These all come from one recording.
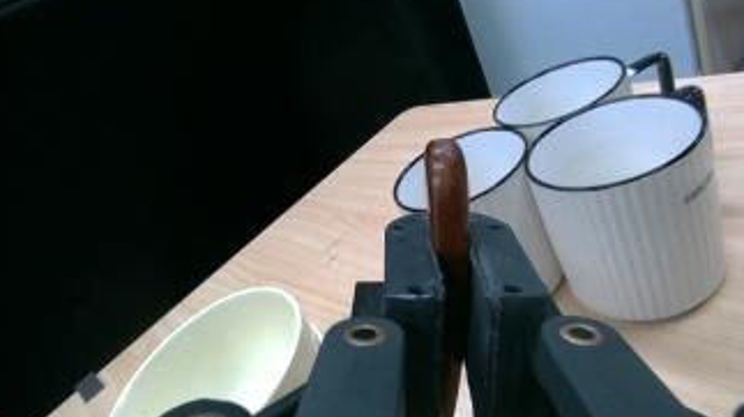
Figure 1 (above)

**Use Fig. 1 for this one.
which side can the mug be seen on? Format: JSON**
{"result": "right"}

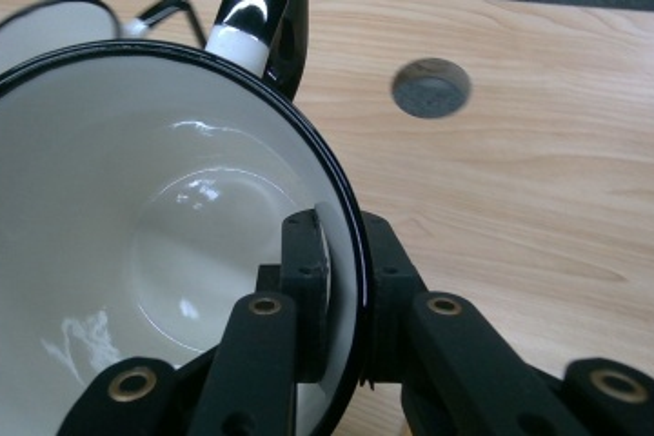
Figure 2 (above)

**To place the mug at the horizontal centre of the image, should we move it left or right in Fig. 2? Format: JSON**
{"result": "right"}

